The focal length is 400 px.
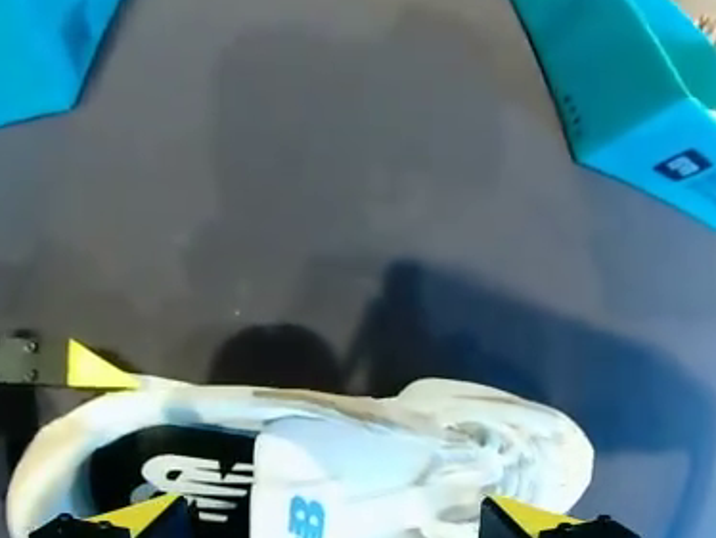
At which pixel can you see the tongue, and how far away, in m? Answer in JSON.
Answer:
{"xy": [307, 533], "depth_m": 0.104}

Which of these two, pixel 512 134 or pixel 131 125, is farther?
pixel 512 134

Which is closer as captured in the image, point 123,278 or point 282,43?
point 123,278

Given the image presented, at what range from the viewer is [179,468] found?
0.144 meters

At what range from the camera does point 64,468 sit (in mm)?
90

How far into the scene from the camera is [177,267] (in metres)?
0.209

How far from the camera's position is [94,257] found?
0.197 m

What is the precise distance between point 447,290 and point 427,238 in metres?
0.035

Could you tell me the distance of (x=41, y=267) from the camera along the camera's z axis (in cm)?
18.5

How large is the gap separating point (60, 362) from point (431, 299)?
207 mm

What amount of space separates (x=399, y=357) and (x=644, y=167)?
0.316 meters

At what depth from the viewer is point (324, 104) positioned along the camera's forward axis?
267 millimetres

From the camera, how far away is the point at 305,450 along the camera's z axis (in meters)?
0.117

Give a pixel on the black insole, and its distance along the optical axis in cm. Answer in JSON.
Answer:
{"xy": [179, 475], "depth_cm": 14.3}

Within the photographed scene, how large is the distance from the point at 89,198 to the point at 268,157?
0.377 ft

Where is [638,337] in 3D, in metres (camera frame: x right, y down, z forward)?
(0.261, 0.049, 0.305)

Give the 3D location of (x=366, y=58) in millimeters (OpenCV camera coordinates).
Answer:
(9, -170, 292)

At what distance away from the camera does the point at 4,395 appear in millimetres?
158
